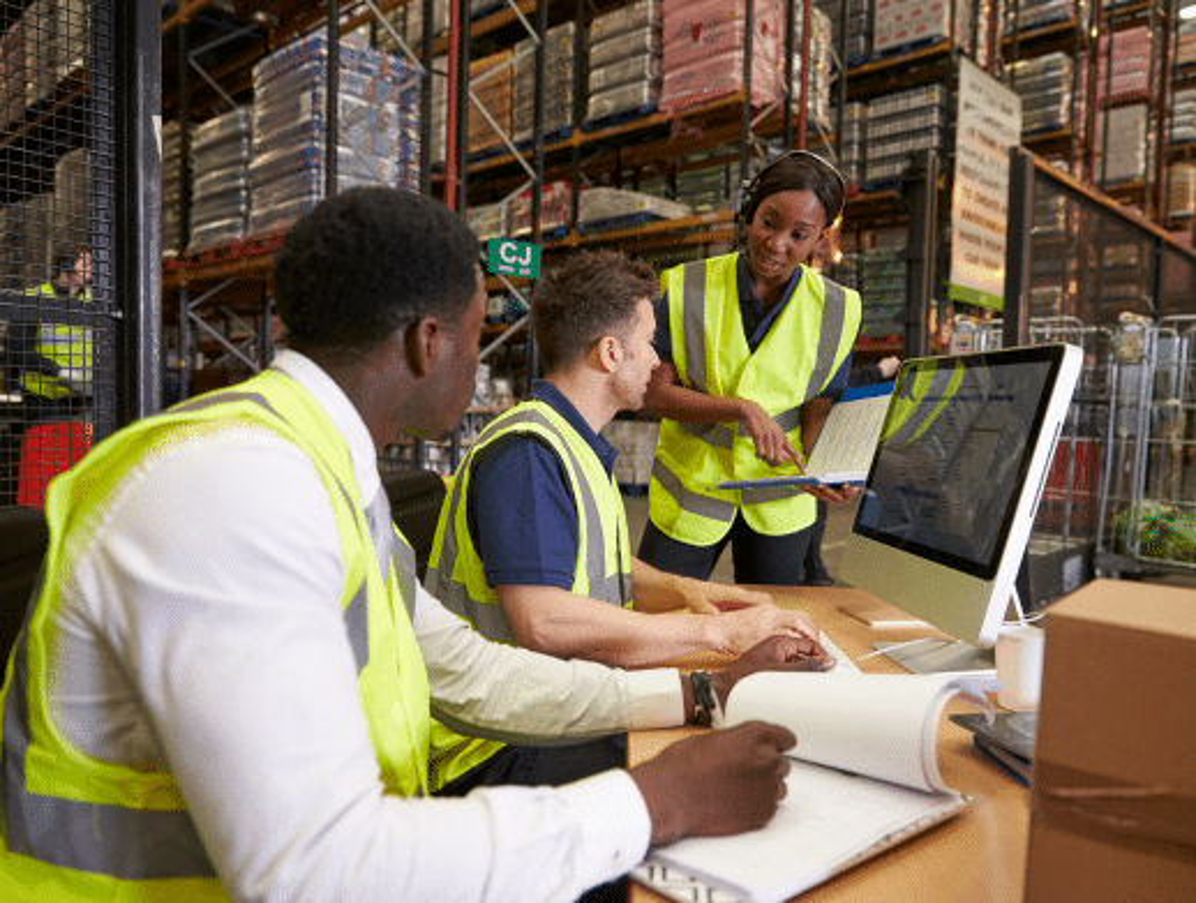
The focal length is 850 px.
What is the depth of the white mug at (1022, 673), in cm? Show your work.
Edges: (1019, 626), (1019, 711)
Physical span: about 11.5 cm
Span in pixels = 711 - 626 = 85 px
Depth = focal length * physical span / span in pixels = 850 * 11.5 / 85 = 115.0 cm
